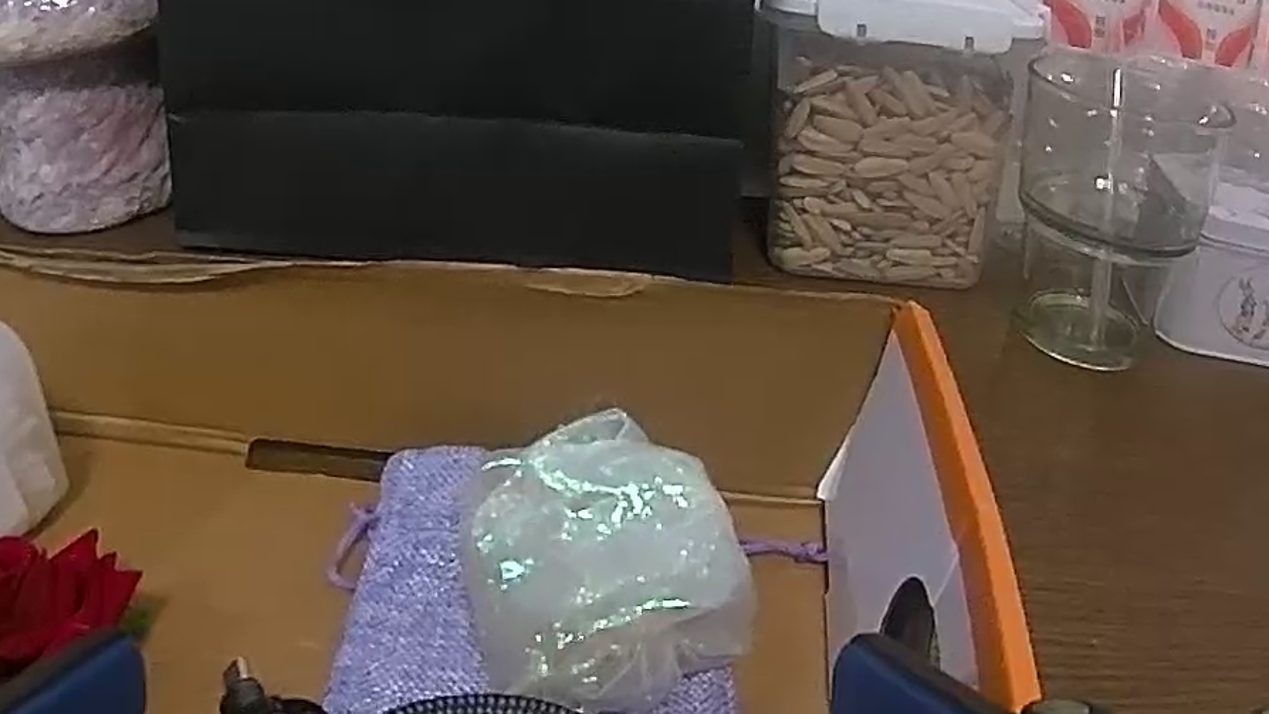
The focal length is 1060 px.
[request] Could you tell me the width of the iridescent crinkled packet? Measure in m. Just the number.
[reply] 0.058
[request] Give me the depth of the iridescent crinkled packet. Measure in m. Just the number.
[reply] 0.210
